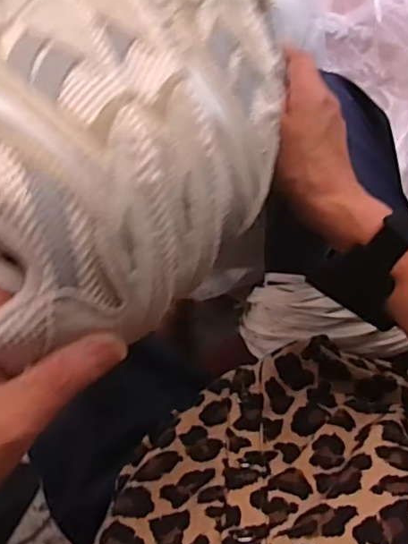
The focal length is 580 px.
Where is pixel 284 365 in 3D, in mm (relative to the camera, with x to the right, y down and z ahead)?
(63, 72, 441)

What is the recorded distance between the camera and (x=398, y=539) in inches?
9.05

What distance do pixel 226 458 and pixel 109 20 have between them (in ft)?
0.853

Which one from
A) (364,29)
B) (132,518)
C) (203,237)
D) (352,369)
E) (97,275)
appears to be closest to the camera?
(97,275)

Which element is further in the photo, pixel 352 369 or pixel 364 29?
pixel 364 29

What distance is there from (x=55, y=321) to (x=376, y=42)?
0.801 m

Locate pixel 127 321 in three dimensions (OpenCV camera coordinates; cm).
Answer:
(-3.3, 2.2, 26.7)

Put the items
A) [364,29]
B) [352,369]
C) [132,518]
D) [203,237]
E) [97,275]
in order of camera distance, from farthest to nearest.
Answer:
[364,29] → [352,369] → [132,518] → [203,237] → [97,275]

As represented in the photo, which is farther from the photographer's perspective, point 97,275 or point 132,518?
point 132,518

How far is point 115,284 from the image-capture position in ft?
0.815

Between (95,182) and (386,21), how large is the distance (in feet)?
2.530

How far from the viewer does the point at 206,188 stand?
0.273 metres

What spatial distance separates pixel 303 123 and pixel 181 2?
99 millimetres

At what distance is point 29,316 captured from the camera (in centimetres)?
23.4

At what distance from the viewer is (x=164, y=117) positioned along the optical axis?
0.859 feet

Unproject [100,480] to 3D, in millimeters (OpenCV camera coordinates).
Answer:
(-80, 165, 469)

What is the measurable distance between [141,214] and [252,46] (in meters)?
0.139

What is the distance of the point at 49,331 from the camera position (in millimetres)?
240

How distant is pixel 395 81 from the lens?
2.872ft

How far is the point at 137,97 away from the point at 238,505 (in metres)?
0.219

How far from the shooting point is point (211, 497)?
13.28 inches

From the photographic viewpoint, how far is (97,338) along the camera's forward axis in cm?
25.4
